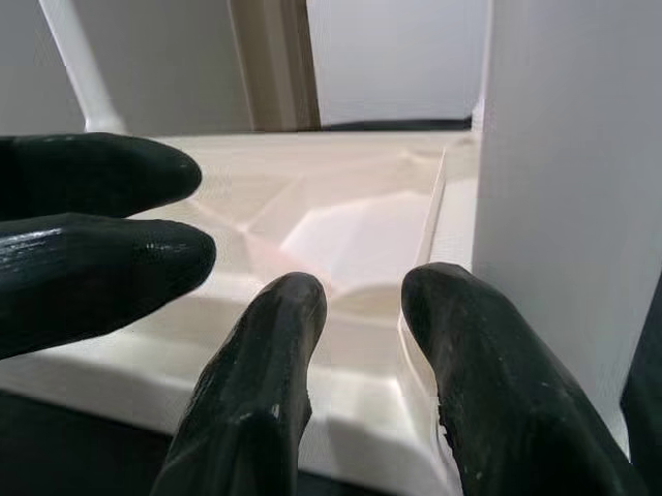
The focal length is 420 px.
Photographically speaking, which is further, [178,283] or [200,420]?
[178,283]

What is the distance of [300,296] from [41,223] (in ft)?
0.16

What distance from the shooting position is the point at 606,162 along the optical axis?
2.95 inches

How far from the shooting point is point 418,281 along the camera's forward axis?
91mm

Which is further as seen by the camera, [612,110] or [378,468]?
[378,468]

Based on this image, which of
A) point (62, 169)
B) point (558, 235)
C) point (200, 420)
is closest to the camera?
point (200, 420)

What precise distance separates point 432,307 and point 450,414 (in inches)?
0.83

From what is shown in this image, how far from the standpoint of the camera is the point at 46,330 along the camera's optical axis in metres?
0.07

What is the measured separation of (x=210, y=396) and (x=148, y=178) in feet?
0.32

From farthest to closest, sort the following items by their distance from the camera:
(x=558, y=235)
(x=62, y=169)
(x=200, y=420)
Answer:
(x=62, y=169) > (x=558, y=235) > (x=200, y=420)

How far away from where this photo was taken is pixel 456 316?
0.07 meters

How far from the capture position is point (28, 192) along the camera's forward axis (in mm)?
131

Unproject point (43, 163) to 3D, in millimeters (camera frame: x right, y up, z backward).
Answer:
(-90, 26, -130)

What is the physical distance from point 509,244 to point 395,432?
0.237ft

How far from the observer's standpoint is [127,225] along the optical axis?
0.298ft

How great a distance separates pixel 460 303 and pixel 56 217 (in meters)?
0.08

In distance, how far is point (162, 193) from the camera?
14.2cm

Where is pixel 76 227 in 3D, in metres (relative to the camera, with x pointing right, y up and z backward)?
(-0.047, 0.003, -0.077)

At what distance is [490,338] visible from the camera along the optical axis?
0.211ft

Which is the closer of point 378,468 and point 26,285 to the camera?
point 26,285

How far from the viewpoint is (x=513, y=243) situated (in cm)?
8.9

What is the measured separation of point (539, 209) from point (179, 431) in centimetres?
7.6

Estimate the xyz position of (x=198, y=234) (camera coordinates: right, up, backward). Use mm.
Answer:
(-32, 2, -100)
